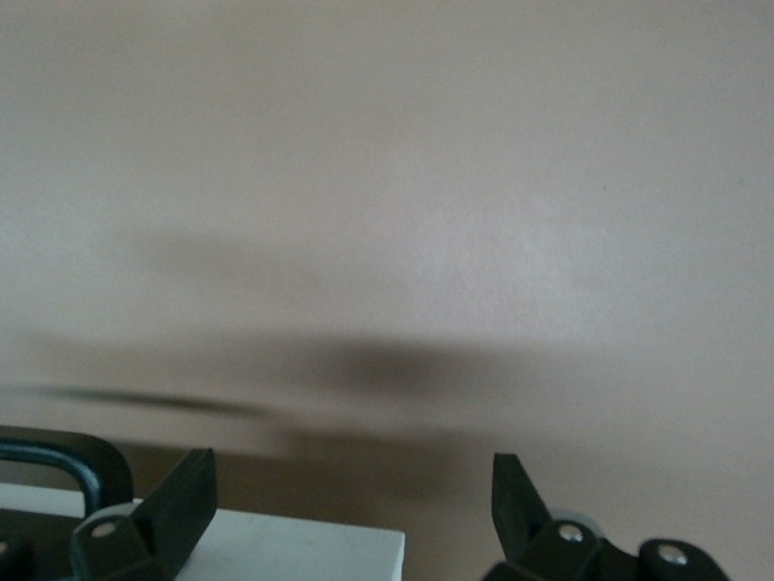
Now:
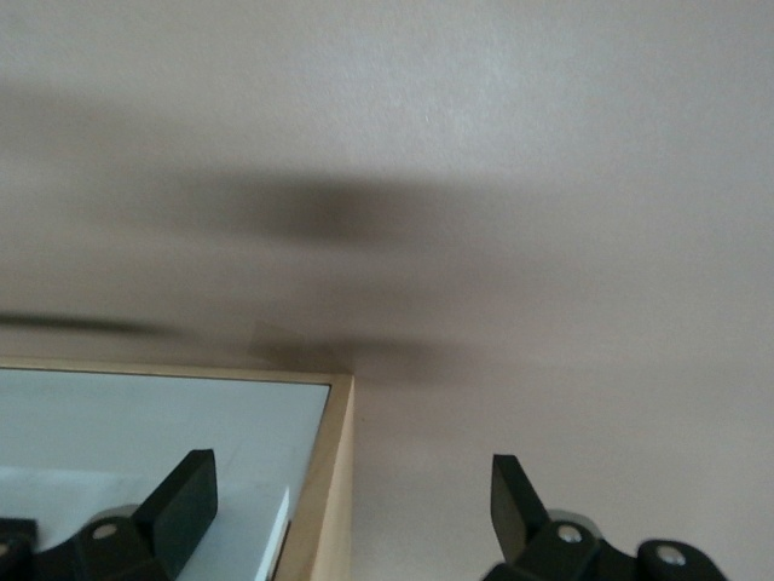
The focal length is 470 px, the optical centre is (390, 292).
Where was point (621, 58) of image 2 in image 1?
[686, 318]
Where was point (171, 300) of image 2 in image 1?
[281, 513]
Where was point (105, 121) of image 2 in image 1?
[252, 358]
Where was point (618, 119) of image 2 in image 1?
[691, 367]
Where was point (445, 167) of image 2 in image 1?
[534, 405]
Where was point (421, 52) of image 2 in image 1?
[511, 312]
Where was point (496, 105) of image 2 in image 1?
[577, 355]
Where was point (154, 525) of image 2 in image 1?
on the gripper
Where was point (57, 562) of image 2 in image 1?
on the gripper
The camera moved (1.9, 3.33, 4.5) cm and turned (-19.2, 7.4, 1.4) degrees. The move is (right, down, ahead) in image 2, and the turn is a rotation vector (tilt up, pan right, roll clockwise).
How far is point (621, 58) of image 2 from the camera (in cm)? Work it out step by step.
Match in image 1: (686, 318)
Lens distortion: small
Corrected for the turn = (686, 318) rotated by (19.2, -7.4, -1.4) degrees = (615, 154)
Disparity in y = 154 - 58 = 96 px
Pixels from centre = 154 - 292 = -138 px
Depth = (focal length * move down - pixels from centre * move ahead) / disparity = (470 * 3.33 - (-138) * 4.5) / 96 = (1565.1 - (-621)) / 96 = 2186.1 / 96 = 22.8 cm
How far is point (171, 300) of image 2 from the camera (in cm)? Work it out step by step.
Match in image 1: (281, 513)
Lens distortion: small
Corrected for the turn = (281, 513) rotated by (19.2, -7.4, -1.4) degrees = (231, 349)
Disparity in x = 231 - 171 = 60 px
Pixels from centre = 231 - 390 = -159 px
Depth = (focal length * move right - pixels from centre * move ahead) / disparity = (470 * 1.9 - (-159) * 4.5) / 60 = (893 - (-715.5)) / 60 = 1608.5 / 60 = 26.8 cm
